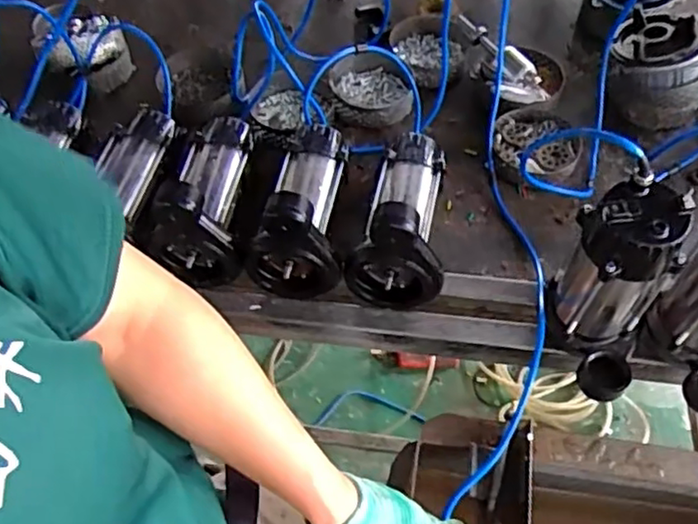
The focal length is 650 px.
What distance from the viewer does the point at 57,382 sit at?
308mm

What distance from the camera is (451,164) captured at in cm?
98.9

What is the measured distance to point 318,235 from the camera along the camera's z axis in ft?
2.542

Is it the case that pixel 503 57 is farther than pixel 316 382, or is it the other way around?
pixel 316 382

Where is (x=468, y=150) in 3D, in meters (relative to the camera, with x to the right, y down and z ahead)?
(0.184, -0.170, 0.998)

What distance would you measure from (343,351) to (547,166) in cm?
87.1

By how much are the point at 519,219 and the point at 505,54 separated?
26.6cm

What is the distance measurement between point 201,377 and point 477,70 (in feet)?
2.532

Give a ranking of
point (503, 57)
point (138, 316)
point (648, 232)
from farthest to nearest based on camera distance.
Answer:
point (503, 57)
point (648, 232)
point (138, 316)

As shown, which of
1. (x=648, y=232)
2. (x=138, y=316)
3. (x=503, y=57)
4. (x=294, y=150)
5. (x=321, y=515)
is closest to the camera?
(x=138, y=316)

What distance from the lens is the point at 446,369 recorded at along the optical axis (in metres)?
1.623

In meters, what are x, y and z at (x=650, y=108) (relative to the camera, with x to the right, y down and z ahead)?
(0.458, -0.233, 0.989)

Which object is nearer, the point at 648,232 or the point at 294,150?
the point at 648,232

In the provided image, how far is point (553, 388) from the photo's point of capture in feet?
5.104

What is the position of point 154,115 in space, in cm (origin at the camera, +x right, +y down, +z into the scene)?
(-28.2, -21.2, 94.1)

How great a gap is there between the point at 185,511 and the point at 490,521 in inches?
15.08

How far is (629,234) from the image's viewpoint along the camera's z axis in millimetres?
630

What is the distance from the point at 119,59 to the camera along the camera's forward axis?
103.9 cm

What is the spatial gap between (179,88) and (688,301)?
2.650 ft

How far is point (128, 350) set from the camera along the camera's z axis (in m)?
0.482

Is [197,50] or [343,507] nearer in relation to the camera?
[343,507]

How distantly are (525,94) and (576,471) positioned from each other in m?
0.548

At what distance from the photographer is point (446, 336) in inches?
32.91
